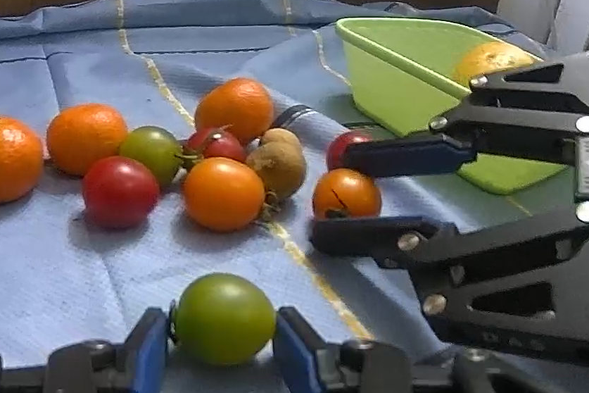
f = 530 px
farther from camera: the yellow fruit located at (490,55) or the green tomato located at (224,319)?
the yellow fruit
